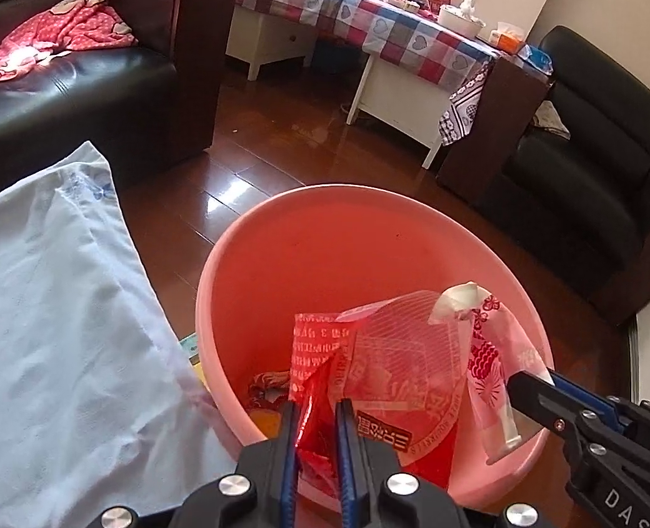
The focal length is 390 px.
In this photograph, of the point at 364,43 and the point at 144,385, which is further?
the point at 364,43

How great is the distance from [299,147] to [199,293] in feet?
3.922

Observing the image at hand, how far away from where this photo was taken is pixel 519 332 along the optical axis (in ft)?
0.555

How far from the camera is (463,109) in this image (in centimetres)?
112.7

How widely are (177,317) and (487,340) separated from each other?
0.701 metres

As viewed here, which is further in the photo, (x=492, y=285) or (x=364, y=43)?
(x=364, y=43)

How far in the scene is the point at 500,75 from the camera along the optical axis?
1011 millimetres

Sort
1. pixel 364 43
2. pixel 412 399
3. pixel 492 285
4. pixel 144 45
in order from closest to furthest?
pixel 412 399 < pixel 492 285 < pixel 144 45 < pixel 364 43

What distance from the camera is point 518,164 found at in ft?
3.612

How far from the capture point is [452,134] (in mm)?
1200

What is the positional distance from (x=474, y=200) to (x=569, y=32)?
978 mm

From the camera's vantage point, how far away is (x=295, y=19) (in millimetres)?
1307

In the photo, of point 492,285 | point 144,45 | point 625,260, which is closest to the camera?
point 492,285

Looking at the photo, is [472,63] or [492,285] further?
[472,63]

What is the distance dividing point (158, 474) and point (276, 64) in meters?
2.026

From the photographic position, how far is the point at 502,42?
1.285 meters

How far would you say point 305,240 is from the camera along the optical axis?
28.0cm

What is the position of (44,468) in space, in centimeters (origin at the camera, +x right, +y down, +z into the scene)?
(-14.4, 9.8, 13.6)

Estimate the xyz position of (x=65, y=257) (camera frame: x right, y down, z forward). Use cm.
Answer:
(-16.9, -1.0, 21.2)

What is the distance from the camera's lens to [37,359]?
0.172 metres

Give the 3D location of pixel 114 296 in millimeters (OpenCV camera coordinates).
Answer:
(-121, 16, 198)

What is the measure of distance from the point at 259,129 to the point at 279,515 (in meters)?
1.390

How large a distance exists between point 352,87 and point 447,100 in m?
0.737
